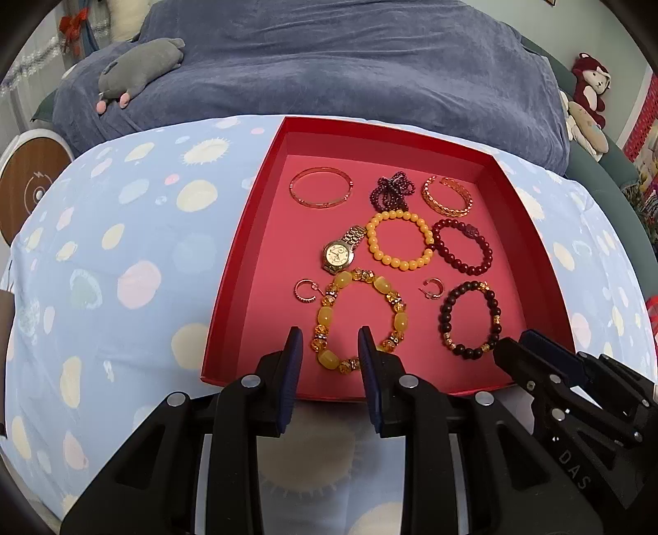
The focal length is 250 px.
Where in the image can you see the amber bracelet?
(359, 319)

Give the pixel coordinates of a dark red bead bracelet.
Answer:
[464, 246]

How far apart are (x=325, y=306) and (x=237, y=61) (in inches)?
42.18

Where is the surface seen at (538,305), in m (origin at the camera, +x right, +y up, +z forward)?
(0.180, -0.033, 0.161)

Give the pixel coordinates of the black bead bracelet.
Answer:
(470,319)

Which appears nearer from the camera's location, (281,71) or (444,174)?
(444,174)

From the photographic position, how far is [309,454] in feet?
0.394

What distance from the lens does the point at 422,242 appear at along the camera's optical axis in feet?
0.693

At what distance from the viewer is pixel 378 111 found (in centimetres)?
65.9

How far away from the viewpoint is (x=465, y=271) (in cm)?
19.5

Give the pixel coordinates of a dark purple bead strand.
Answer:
(392, 192)

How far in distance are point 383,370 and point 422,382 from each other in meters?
0.016

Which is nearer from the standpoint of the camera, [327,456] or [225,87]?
[327,456]

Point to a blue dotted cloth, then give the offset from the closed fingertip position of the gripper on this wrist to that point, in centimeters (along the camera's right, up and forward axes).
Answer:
(123, 255), offset (-19.3, 4.6, 5.0)

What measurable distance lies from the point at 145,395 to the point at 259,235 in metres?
0.149

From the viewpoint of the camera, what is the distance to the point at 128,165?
0.844ft

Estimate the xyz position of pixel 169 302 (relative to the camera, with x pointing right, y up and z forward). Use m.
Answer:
(-0.122, -0.026, 0.163)

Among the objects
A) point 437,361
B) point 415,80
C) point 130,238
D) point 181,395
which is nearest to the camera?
point 181,395

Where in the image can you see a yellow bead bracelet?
[400,240]

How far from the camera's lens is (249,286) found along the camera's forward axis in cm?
16.9

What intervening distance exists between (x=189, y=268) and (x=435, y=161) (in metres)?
0.273

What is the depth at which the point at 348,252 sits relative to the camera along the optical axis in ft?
0.623

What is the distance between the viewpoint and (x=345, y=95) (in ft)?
2.054
